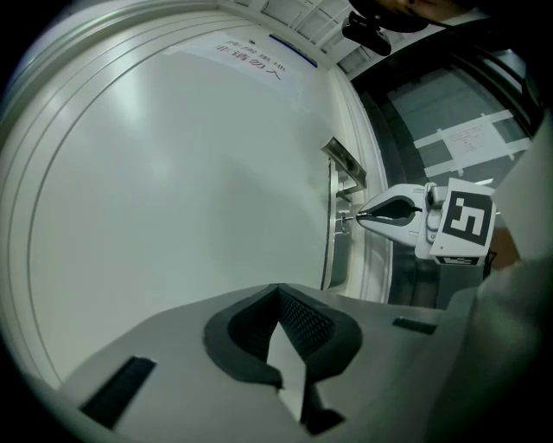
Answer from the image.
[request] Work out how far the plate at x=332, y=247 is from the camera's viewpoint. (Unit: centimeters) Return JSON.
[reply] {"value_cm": 21.7}
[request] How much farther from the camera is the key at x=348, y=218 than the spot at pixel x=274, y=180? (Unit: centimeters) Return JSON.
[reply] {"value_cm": 7.0}
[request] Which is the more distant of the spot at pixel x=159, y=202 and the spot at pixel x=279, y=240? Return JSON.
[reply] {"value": "spot at pixel x=279, y=240"}
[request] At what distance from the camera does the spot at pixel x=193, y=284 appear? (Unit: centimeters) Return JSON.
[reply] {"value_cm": 11.0}
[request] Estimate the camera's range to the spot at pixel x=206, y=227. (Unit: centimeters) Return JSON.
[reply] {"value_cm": 12.5}
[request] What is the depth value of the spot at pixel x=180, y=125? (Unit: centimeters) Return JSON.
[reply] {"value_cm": 11.5}
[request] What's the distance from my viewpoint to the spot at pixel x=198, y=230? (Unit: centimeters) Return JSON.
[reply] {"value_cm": 12.1}
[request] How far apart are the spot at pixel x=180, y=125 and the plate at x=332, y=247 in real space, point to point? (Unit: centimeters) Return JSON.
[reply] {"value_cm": 28.8}
